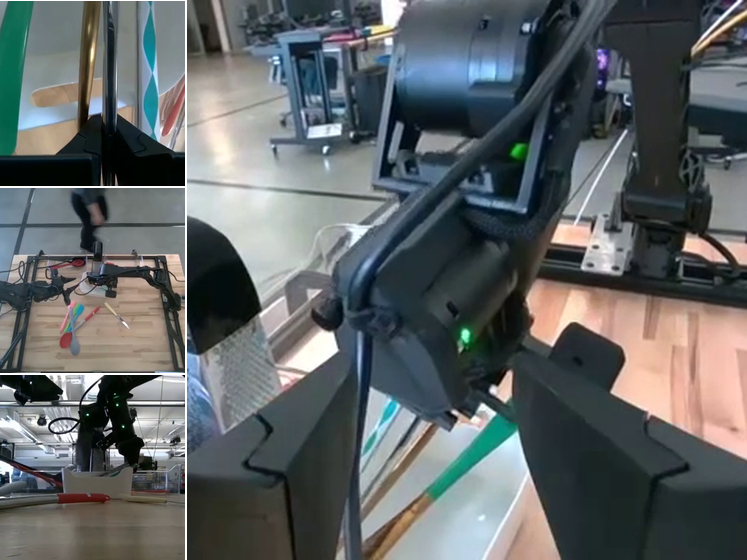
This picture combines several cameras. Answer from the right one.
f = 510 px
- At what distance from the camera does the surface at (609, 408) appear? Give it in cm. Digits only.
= 8.1
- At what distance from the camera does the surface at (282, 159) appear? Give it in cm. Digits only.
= 400.8
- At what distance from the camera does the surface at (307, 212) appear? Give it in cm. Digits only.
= 305.1
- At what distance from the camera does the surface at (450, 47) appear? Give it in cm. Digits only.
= 19.3
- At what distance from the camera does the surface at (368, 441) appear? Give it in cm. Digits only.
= 35.9
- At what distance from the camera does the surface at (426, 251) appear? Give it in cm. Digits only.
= 18.6
